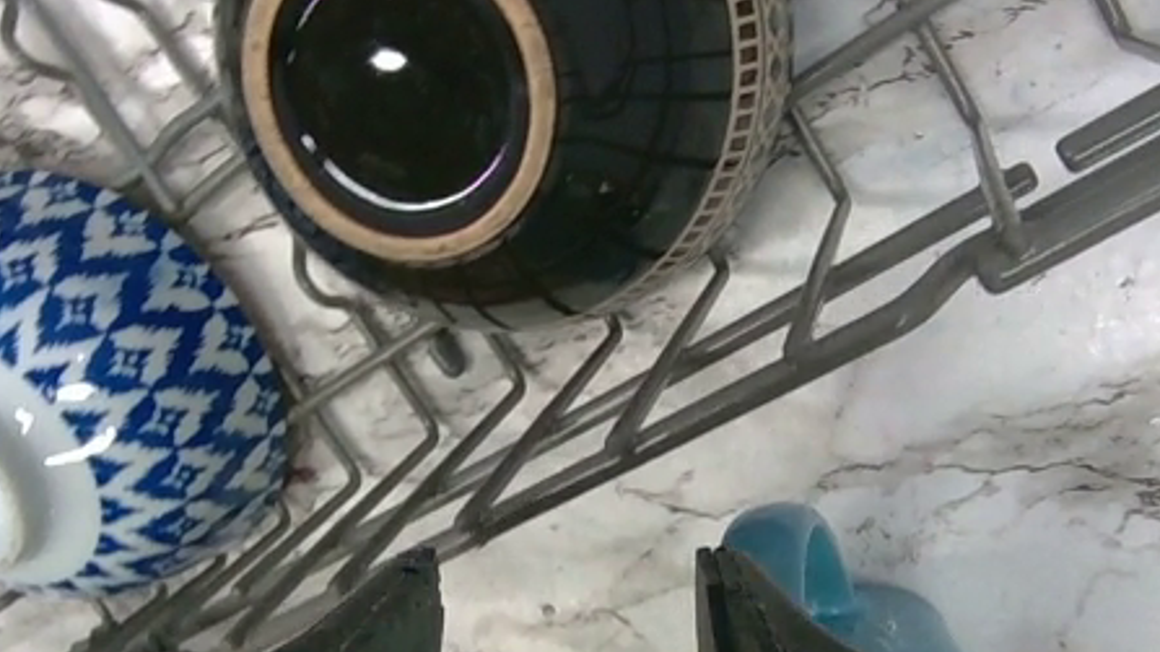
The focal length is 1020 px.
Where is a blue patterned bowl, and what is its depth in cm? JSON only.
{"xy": [66, 422], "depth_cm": 22.8}
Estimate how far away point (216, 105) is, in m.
0.242
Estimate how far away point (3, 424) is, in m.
0.226
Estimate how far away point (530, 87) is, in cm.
15.6
